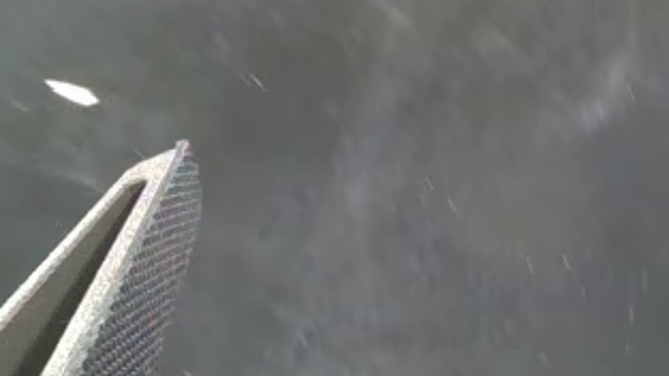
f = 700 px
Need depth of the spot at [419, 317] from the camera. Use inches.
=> Roughly 11.7 inches.
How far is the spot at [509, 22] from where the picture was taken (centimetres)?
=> 33.3 centimetres, roughly.
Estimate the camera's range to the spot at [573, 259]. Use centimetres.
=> 29.6 centimetres or so.
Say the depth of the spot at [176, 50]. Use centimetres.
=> Looks like 35.2 centimetres.
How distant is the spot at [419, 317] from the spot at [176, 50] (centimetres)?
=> They're about 17.6 centimetres apart.
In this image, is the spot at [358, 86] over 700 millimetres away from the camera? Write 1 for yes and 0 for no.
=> 0
